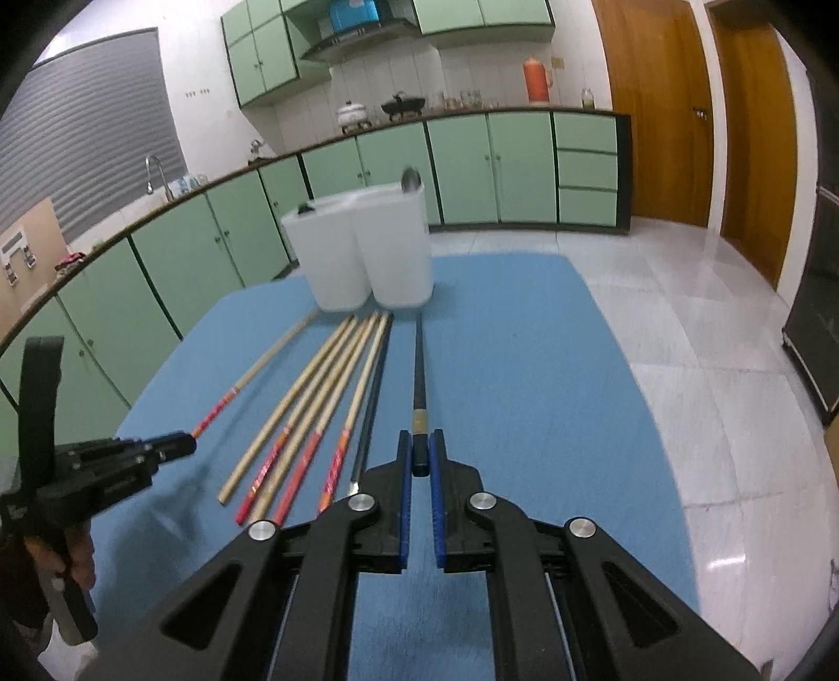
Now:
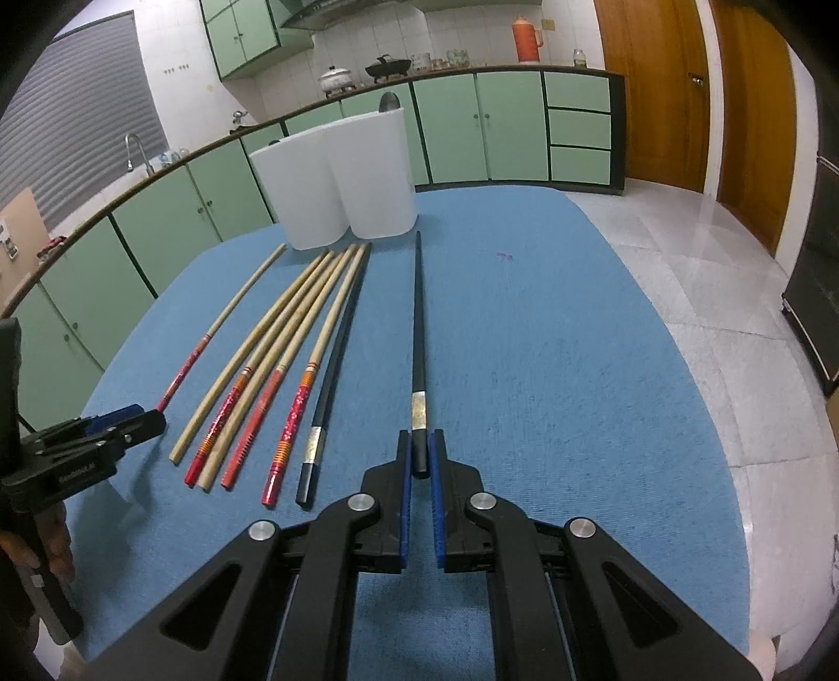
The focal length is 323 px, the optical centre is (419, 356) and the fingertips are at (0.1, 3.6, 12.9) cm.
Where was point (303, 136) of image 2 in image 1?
[333, 213]
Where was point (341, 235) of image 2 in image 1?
[364, 300]
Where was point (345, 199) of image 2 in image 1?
[370, 270]
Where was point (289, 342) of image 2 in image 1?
[324, 406]
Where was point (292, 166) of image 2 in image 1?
[321, 237]
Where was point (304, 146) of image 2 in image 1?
[333, 221]
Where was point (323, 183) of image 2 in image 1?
[350, 255]
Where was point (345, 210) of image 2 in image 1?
[368, 277]
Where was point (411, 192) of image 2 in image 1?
[428, 264]
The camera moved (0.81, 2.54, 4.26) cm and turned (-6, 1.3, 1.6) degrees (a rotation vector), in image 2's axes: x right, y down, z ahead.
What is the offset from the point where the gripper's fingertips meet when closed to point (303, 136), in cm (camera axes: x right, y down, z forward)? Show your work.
In image 1: (333, 213)
Lens distortion: too large to triangulate
Depth ≈ 22.0 cm
Right of the camera ≈ -10.1 cm
Down from the camera ≈ -19.2 cm
Offset = (right, down, depth) - fingertips = (-10.1, -19.2, 22.0) - (0.1, 3.6, 12.9) = (-10.2, -22.8, 9.1) cm
Is that point where the fingertips would close? no
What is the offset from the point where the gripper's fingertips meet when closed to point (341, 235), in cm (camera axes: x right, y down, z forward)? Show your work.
In image 1: (364, 300)
Lens distortion: too large to triangulate
Depth ≈ 31.9 cm
Right of the camera ≈ -8.3 cm
Down from the camera ≈ -12.9 cm
Offset = (right, down, depth) - fingertips = (-8.3, -12.9, 31.9) - (0.1, 3.6, 12.9) = (-8.4, -16.5, 19.0) cm
Is that point where the fingertips would close? no
